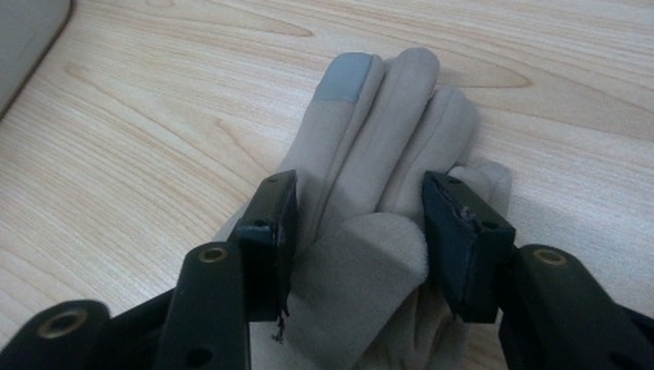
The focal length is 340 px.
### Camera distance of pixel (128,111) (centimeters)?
17.6 centimeters

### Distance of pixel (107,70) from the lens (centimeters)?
18.8 centimeters

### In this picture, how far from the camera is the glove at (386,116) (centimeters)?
11.0 centimeters

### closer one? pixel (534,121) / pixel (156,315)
pixel (156,315)

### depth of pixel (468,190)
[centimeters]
8.6 centimeters

